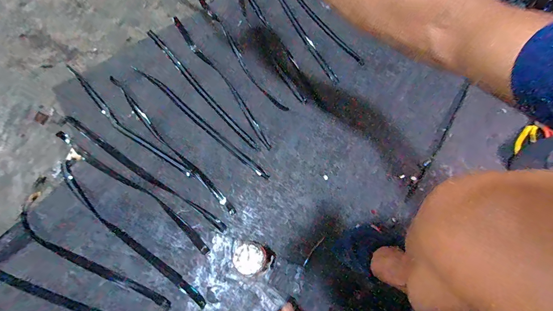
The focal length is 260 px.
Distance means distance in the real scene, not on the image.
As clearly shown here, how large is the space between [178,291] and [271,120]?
16.64 inches

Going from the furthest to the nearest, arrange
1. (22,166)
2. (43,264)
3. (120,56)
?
1. (120,56)
2. (22,166)
3. (43,264)

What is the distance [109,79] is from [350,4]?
66.0cm

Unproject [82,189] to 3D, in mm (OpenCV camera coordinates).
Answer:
(-426, 74, 576)

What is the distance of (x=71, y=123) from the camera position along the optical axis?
2.147ft

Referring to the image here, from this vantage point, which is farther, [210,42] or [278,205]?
[210,42]

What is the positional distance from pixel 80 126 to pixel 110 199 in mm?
217

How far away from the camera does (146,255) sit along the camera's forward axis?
1.803 feet

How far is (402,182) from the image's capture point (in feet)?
2.034

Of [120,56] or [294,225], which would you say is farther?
[120,56]

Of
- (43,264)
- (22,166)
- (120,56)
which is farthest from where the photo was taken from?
(120,56)

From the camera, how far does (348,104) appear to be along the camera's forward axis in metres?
0.672

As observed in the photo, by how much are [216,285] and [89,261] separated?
26.5 cm

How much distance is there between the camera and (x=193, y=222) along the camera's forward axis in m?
0.575

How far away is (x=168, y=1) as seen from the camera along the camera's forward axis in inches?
30.84

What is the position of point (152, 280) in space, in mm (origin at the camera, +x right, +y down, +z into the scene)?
(-252, 255, 535)

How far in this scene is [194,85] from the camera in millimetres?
674

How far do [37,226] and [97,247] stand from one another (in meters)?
0.131

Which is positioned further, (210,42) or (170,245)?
(210,42)

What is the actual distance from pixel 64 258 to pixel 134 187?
0.612ft

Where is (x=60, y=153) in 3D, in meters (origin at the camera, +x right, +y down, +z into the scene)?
(-0.514, -0.004, 0.626)

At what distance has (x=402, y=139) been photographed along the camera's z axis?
2.123 feet

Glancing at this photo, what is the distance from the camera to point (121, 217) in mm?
566
